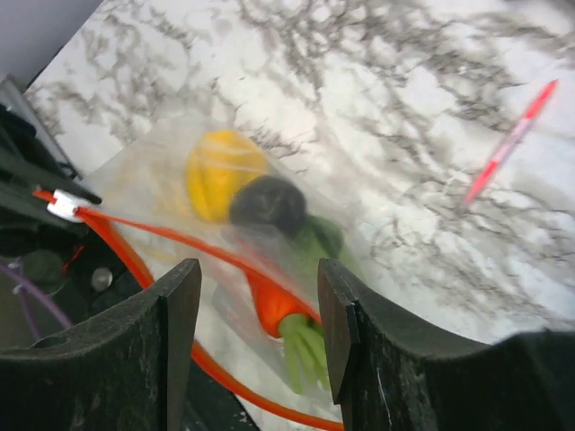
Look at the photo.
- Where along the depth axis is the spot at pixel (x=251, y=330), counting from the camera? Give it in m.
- Estimated at 0.409 m.
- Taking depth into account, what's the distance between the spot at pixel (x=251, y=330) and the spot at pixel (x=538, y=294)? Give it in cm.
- I get 27.0 cm.
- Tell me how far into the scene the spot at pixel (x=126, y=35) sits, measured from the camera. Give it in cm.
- Approximately 53.4 cm.
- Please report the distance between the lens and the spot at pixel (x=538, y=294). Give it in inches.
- It's roughly 13.3 in from the lens.
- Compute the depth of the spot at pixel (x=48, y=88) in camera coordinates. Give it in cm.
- 56.2 cm, roughly.
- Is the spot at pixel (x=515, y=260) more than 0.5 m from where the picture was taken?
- no
